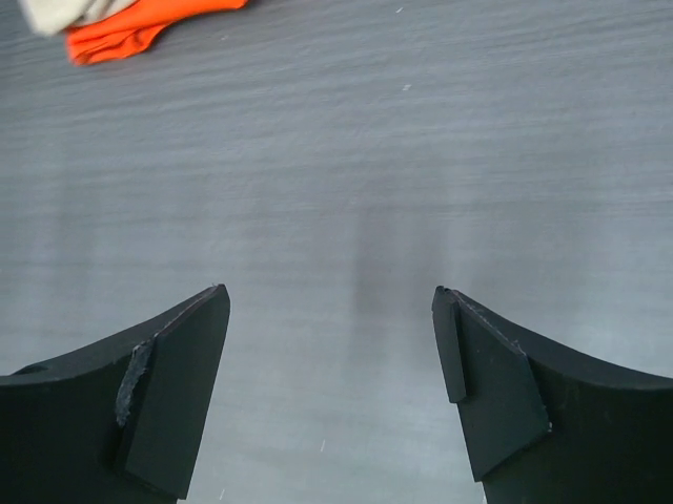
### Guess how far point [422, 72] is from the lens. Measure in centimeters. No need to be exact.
I'd say 30 cm.

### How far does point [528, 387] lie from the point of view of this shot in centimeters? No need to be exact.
8 cm or so.

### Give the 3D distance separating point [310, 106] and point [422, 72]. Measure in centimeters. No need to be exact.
I'd say 9 cm.

